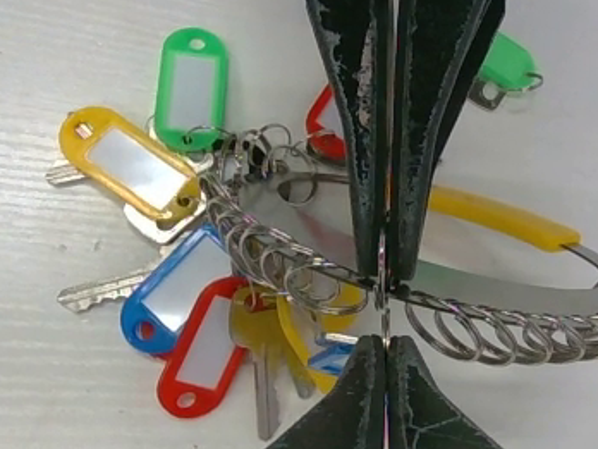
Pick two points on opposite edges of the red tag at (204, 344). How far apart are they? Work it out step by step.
True size ≈ 2.1 cm
Endpoints: (181, 333), (241, 364)
Size in pixels = sqrt((241 - 181)^2 + (364 - 333)^2) = 68 px
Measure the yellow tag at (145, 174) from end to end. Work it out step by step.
True size ≈ 5.0 cm
Endpoints: (65, 120), (195, 207)
Size in pixels = sqrt((195 - 65)^2 + (207 - 120)^2) = 156 px
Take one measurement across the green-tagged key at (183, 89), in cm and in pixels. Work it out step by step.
True size ≈ 2.2 cm
Endpoints: (158, 87), (225, 93)
Size in pixels = sqrt((225 - 158)^2 + (93 - 87)^2) = 67 px
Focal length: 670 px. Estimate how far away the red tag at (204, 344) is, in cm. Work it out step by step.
Distance = focal length * true size / size in pixels = 670 * 2.1 / 68 = 20.7 cm
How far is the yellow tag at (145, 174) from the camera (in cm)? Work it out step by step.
Distance = focal length * true size / size in pixels = 670 * 5.0 / 156 = 21.5 cm
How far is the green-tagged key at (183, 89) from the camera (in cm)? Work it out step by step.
Distance = focal length * true size / size in pixels = 670 * 2.2 / 67 = 22.0 cm
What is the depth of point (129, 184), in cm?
22.0
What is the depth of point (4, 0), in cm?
22.0
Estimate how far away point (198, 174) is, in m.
0.223
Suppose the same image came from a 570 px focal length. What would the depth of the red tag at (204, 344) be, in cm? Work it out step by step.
Distance = focal length * true size / size in pixels = 570 * 2.1 / 68 = 17.6 cm
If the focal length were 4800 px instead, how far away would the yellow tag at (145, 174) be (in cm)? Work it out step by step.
Distance = focal length * true size / size in pixels = 4800 * 5.0 / 156 = 153.8 cm
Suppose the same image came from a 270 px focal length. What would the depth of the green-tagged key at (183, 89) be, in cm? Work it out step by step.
Distance = focal length * true size / size in pixels = 270 * 2.2 / 67 = 8.9 cm
